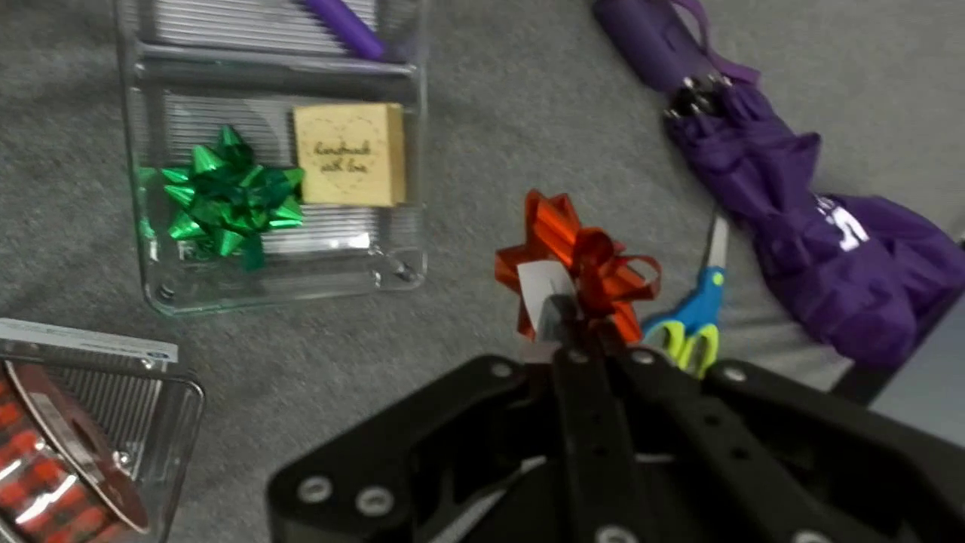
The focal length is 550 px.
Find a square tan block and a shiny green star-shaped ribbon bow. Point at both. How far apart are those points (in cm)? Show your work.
Square tan block: at (351, 154), depth ≈ 27.9 cm
Shiny green star-shaped ribbon bow: at (234, 193), depth ≈ 27.6 cm
Offset across the image ≈ 6.1 cm
Depth offset = 27.9 - 27.6 = 0.3 cm
Total distance = √(offset across the image² + depth offset²) = √(6.1² + 0.3²) = 6.1 cm
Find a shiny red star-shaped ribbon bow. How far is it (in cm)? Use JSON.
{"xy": [603, 280], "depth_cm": 15.3}
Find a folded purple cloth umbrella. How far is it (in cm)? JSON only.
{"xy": [791, 203], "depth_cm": 42.7}
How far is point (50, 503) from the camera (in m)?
0.202
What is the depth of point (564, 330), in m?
0.145
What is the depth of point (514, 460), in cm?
12.3
